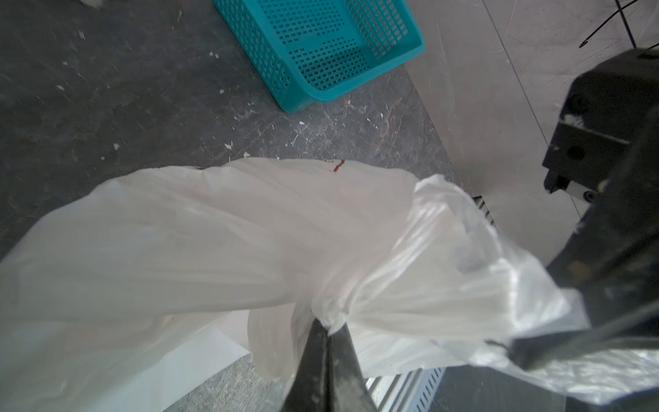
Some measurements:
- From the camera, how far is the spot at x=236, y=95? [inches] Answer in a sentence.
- From the lens, the spot at x=236, y=95 is about 13.0 in away.
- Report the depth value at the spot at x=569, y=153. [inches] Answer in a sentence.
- The spot at x=569, y=153 has a depth from the camera of 4.1 in.
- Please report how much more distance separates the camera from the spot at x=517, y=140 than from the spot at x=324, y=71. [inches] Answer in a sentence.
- From the camera, the spot at x=517, y=140 is more distant than the spot at x=324, y=71 by 5.7 in.
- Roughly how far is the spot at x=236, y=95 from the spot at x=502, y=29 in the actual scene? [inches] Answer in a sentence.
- The estimated distance from the spot at x=502, y=29 to the spot at x=236, y=95 is 23.3 in.
